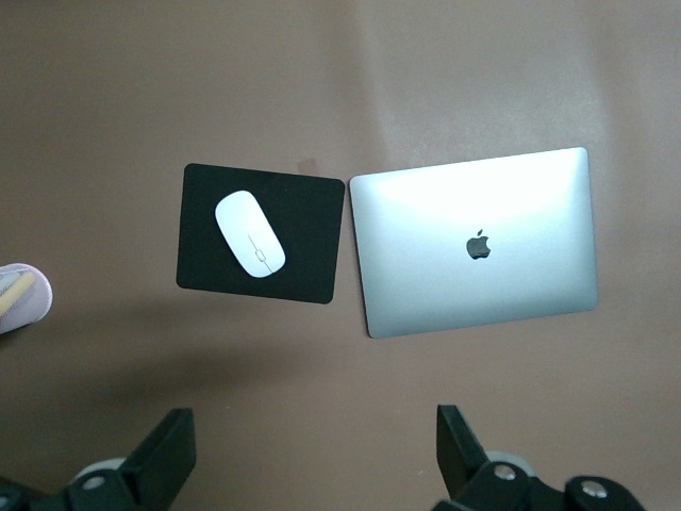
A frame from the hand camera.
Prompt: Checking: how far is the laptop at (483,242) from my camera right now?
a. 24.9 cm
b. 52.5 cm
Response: b

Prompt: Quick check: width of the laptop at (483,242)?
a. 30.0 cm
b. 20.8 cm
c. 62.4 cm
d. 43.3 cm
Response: b

